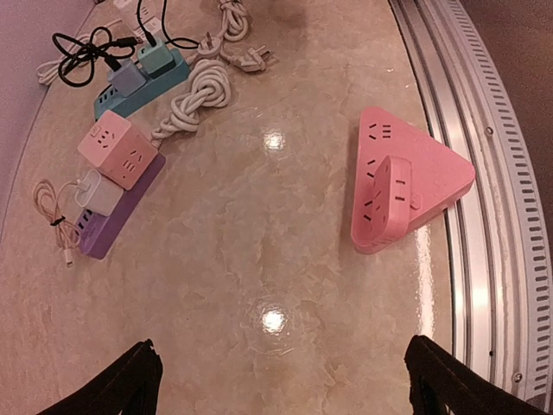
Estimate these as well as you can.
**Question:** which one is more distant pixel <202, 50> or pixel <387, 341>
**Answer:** pixel <202, 50>

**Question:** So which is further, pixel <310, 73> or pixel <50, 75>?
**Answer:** pixel <50, 75>

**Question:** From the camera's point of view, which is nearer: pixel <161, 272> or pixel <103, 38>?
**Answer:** pixel <161, 272>

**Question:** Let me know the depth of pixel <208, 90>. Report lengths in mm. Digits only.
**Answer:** 345

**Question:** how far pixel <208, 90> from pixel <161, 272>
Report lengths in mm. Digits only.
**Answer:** 221

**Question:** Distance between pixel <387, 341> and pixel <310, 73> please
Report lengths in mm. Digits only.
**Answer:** 325

